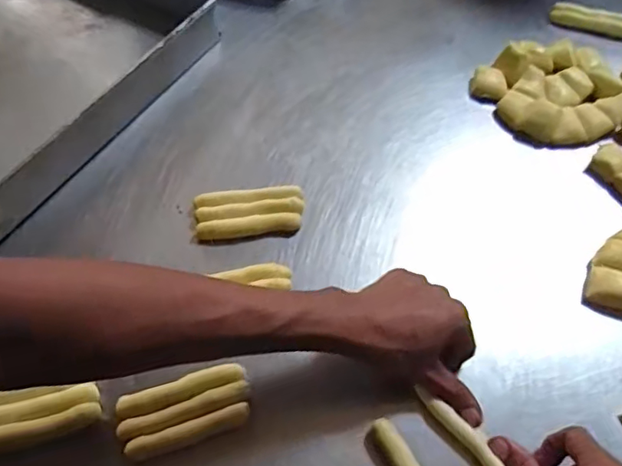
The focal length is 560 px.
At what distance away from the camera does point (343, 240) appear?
1.799ft

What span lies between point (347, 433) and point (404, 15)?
57.6 centimetres

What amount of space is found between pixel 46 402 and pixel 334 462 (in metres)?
0.229

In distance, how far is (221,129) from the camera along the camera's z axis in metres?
0.619

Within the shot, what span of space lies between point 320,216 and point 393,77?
236 mm

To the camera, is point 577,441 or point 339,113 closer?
point 577,441

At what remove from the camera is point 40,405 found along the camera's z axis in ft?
1.419

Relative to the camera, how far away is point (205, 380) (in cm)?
44.9

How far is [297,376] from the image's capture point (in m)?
0.535

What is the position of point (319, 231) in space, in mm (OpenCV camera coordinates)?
(8, -2, 552)

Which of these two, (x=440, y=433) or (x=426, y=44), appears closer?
(x=440, y=433)

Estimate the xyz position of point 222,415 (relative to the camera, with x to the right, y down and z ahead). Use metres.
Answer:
(-0.070, 0.143, 0.436)

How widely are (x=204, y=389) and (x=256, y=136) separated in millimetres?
292

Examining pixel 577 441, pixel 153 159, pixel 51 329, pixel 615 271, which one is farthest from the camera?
pixel 153 159

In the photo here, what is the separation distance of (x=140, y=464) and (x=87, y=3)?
1.978 ft

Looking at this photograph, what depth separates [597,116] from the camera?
0.635 metres

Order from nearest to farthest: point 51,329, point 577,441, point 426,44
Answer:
point 51,329 → point 577,441 → point 426,44

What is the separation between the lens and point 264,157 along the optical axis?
0.600 meters

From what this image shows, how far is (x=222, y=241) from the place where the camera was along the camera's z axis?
0.540m

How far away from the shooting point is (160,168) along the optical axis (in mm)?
588

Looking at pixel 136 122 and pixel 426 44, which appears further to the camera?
pixel 426 44

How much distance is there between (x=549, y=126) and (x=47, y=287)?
0.542 meters

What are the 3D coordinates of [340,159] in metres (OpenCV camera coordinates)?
(0.032, -0.081, 0.610)
